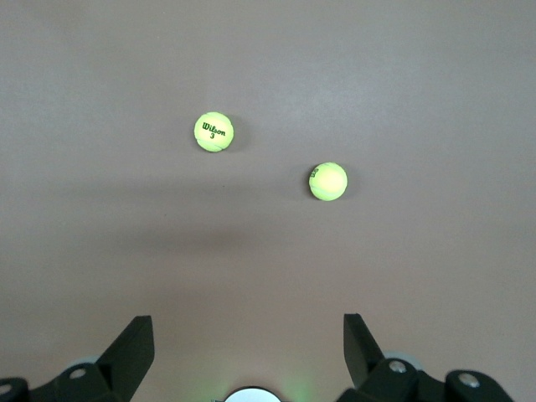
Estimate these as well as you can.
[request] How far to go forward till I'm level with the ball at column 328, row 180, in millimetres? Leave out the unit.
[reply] 409
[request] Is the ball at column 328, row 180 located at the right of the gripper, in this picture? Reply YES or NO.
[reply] YES
